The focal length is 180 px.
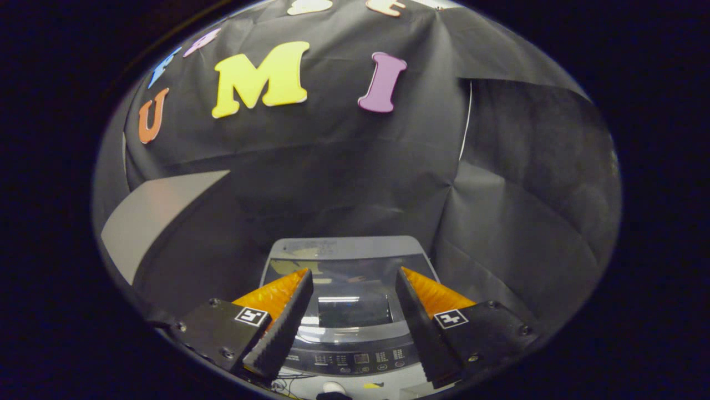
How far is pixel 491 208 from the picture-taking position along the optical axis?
474 mm

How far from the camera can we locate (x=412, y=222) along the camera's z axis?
2.115 feet

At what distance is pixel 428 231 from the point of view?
0.657 m

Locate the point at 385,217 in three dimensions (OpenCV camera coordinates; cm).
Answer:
(9.2, 6.0, 63.4)

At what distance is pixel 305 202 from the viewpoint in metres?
0.552

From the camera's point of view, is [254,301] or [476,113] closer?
[254,301]

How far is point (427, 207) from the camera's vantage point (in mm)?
615

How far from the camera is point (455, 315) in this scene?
6.3 centimetres

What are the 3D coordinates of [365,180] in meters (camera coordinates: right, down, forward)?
(0.016, -0.079, 0.545)

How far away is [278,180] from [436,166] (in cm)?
50.2

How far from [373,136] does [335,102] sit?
152 mm

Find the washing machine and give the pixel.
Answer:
[348, 247]

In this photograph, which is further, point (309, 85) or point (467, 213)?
point (467, 213)

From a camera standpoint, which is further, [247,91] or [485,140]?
[485,140]

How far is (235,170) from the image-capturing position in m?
0.442

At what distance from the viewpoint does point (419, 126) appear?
1.522 feet

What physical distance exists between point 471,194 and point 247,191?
0.753m

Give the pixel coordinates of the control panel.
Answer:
[355, 358]

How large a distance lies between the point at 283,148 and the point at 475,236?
691mm
